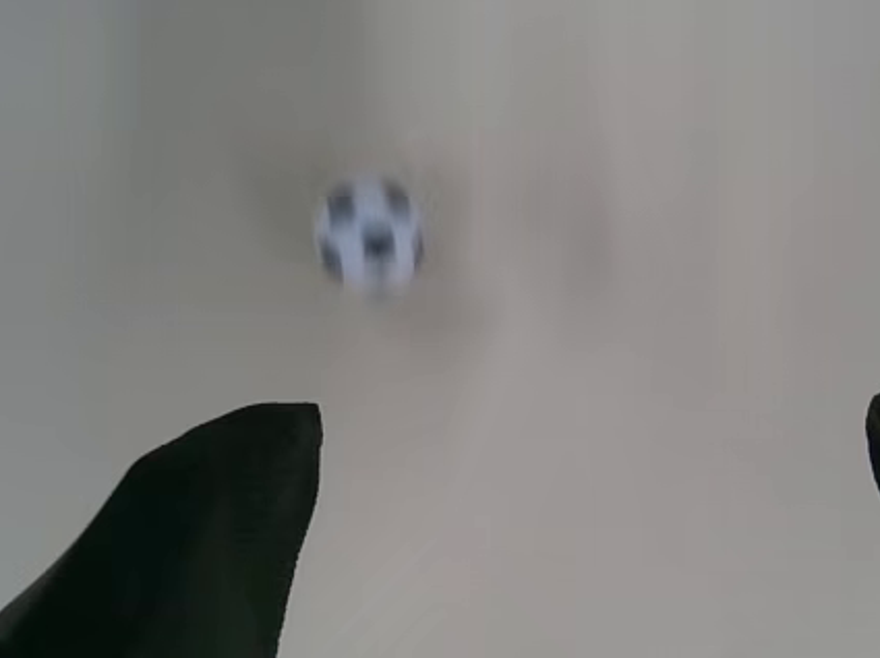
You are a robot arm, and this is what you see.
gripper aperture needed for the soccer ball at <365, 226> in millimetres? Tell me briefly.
About 22 millimeters across.

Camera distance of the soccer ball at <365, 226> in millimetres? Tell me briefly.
Close to 173 millimeters.

